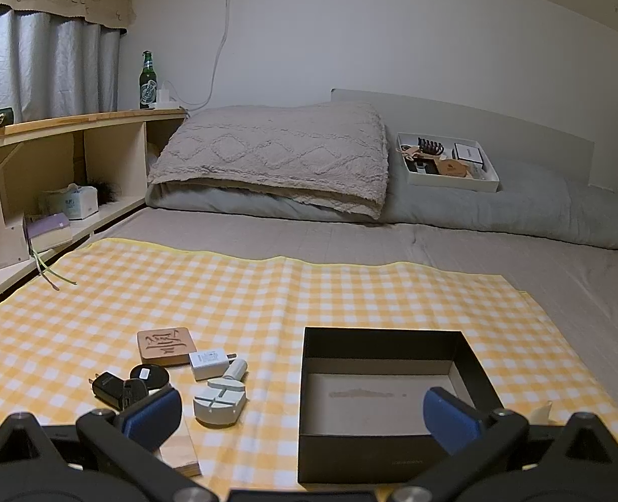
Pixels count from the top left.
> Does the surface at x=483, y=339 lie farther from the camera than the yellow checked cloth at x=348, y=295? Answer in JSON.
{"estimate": false}
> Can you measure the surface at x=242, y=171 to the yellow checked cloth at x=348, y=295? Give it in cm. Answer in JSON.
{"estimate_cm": 54.8}
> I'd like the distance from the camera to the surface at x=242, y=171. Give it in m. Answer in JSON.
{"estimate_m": 1.034}
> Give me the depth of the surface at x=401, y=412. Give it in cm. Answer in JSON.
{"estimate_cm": 38.1}
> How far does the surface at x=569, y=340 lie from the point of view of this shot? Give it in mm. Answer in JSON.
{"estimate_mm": 521}
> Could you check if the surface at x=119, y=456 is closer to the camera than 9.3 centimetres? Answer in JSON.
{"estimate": true}
